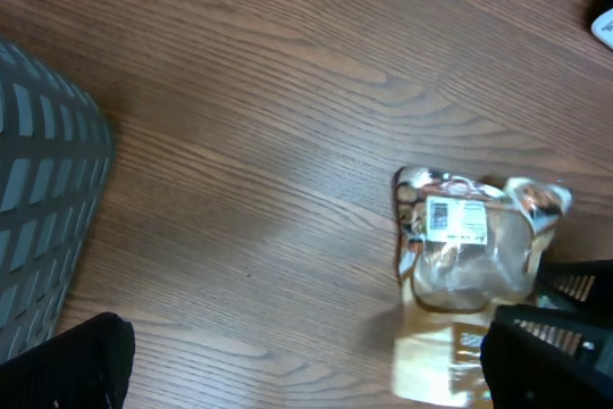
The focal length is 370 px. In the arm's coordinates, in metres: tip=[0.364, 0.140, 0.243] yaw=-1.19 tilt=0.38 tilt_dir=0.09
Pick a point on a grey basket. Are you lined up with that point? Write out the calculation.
Grey basket: pixel (26, 142)
Going straight down, the gripper lands at: (274, 216)
Offset right in the picture ~ -0.115 m
Offset up in the picture ~ 0.054 m
Picture right, in the arm's axes = (cos(yaw), sin(yaw)) = (cos(-1.19), sin(-1.19)) = (0.372, -0.928)
Picture up, in the arm's axes = (-sin(yaw), cos(yaw)) = (0.928, 0.372)
Move = offset right * picture right + offset up * picture up = -0.115 * (0.372, -0.928) + 0.054 * (0.928, 0.372) = (0.007, 0.127) m
New position = tip + move = (0.364, 0.140) + (0.007, 0.127) = (0.371, 0.267) m
Distance to move = sqrt(0.007**2 + 0.127**2) = 0.127 m
Lined up (within 0.02 m)? 0.127 >= 0.02, so no
